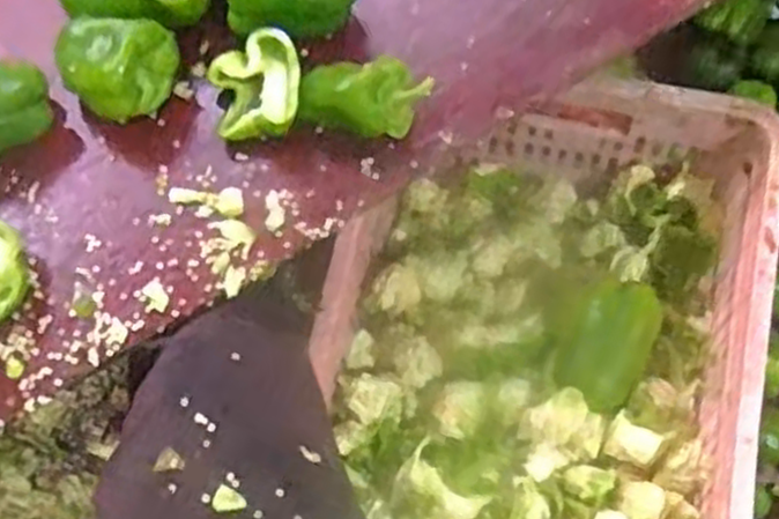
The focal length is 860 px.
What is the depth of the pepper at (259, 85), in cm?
60.1
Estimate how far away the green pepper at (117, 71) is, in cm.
59.8
